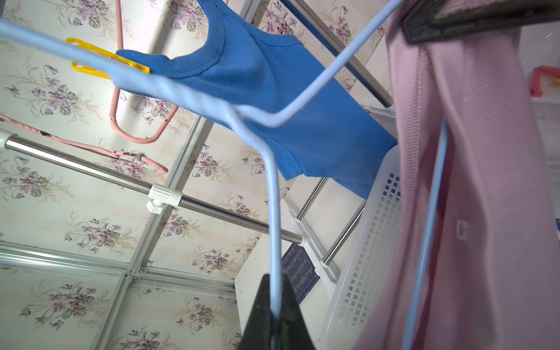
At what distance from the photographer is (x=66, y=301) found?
0.540 meters

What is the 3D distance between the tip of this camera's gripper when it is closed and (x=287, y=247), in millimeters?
557

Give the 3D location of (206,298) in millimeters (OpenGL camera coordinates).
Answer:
(-277, -467, -777)

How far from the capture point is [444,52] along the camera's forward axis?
98 millimetres

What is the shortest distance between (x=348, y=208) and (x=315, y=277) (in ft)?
0.588

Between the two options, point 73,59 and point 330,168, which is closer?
point 73,59

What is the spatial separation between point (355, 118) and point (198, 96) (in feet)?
1.245

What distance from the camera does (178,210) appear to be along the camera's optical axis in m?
0.681

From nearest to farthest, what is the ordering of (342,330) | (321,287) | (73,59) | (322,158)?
(73,59)
(322,158)
(342,330)
(321,287)

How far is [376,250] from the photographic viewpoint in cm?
32.6

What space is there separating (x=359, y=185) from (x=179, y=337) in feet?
2.315

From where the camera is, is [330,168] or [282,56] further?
[282,56]

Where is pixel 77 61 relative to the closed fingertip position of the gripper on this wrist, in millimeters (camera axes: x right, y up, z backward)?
(-63, 83, 34)

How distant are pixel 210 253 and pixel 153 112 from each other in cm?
51.8

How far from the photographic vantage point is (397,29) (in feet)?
0.339

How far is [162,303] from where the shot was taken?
2.215 ft

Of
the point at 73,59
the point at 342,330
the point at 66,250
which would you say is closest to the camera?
the point at 73,59

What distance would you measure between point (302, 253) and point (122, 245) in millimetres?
599

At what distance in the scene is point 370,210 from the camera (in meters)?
0.324

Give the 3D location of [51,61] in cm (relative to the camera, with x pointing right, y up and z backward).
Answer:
(-53.1, 24.6, -46.2)

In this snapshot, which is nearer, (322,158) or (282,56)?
(322,158)

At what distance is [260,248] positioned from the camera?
754mm

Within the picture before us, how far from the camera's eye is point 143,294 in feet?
2.172

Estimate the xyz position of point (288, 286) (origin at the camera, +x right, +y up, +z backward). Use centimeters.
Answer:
(0.5, -4.5, -8.2)

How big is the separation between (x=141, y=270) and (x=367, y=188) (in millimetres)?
776

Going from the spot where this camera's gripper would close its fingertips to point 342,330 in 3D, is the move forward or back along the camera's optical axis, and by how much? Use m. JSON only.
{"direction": "forward", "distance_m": 0.216}

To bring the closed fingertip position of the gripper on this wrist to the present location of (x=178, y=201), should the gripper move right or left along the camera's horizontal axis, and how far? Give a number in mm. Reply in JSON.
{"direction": "left", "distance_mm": 181}
